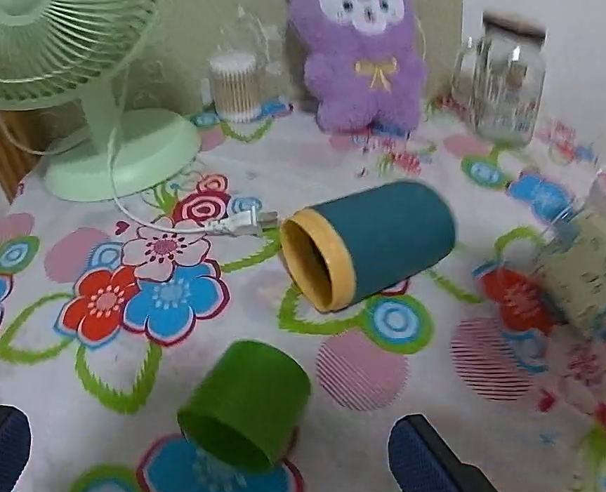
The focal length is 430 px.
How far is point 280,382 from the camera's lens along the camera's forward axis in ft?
0.619

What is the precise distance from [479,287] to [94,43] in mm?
327

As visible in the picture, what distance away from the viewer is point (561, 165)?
0.434m

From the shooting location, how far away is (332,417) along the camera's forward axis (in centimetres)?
22.0

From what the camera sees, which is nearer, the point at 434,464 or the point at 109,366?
the point at 434,464

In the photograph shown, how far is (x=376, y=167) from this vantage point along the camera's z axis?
16.06 inches

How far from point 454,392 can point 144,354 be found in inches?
7.47

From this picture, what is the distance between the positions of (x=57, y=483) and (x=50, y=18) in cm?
29.8

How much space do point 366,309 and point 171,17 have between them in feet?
1.274

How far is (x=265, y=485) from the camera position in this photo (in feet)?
0.627

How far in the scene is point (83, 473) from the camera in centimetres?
18.6

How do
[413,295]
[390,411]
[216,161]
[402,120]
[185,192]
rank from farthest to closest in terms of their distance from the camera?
1. [402,120]
2. [216,161]
3. [185,192]
4. [413,295]
5. [390,411]

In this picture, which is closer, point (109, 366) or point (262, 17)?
point (109, 366)

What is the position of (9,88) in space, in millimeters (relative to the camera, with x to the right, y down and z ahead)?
(-213, -128, 257)

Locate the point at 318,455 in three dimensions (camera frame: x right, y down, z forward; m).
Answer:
(0.012, 0.106, 0.204)

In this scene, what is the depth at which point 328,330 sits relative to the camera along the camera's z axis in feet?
0.865

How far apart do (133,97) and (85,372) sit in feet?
1.216

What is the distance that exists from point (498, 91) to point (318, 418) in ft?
1.269

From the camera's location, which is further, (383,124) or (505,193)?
(383,124)

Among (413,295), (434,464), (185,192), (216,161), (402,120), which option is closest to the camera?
(434,464)

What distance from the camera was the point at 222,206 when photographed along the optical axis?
0.361 m

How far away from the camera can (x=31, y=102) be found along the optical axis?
28.0 centimetres

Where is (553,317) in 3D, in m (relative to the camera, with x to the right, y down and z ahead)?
(0.184, 0.045, 0.271)
